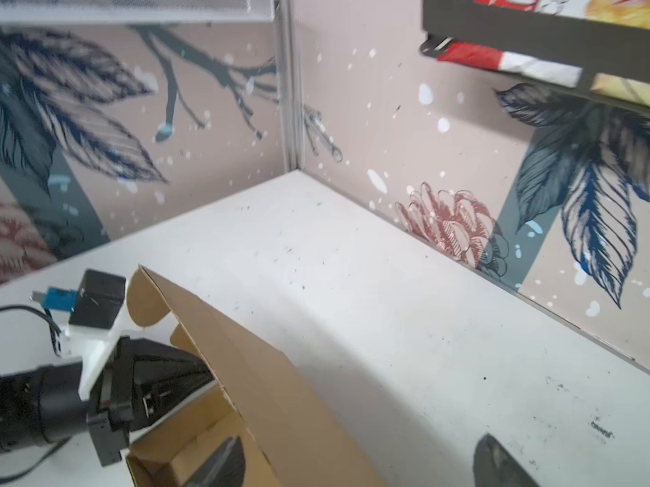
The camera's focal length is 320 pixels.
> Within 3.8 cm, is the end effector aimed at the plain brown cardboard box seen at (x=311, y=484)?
Nope.
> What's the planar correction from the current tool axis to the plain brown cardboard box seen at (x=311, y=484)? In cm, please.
To center the plain brown cardboard box seen at (x=311, y=484) on the tool axis, the gripper moves 2.5 cm left and 8.2 cm down.
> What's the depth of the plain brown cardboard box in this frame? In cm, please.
From the lens, the plain brown cardboard box is about 16.7 cm away.
